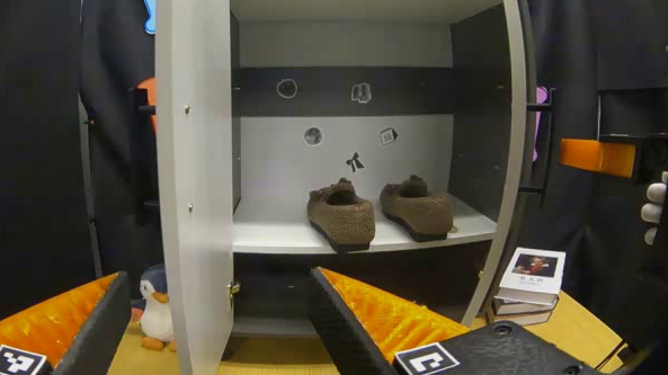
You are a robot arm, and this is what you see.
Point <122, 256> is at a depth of 117.8 centimeters.
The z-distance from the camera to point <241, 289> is 74.0 centimeters.
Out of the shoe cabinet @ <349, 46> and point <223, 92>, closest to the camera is point <223, 92>.
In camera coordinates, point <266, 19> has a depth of 68.5 centimeters.
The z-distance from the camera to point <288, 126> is 79.0 centimeters.
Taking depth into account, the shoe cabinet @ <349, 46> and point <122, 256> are 114.8 centimeters apart.
